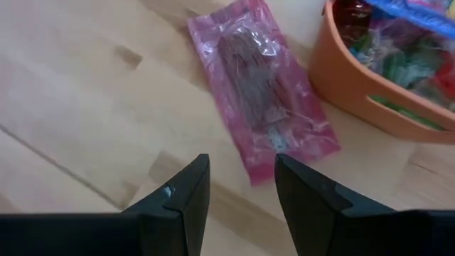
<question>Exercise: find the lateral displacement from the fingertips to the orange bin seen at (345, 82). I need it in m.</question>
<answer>Right 0.042 m</answer>
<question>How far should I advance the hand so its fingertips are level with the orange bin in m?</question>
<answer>0.008 m</answer>
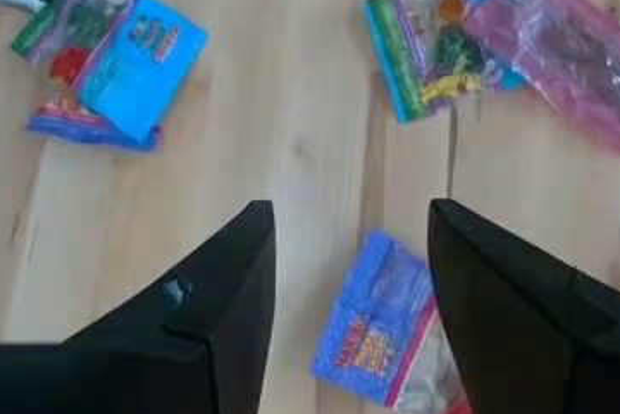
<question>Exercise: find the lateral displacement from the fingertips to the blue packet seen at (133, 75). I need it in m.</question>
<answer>Left 0.107 m</answer>
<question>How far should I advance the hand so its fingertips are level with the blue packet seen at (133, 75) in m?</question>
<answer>0.195 m</answer>
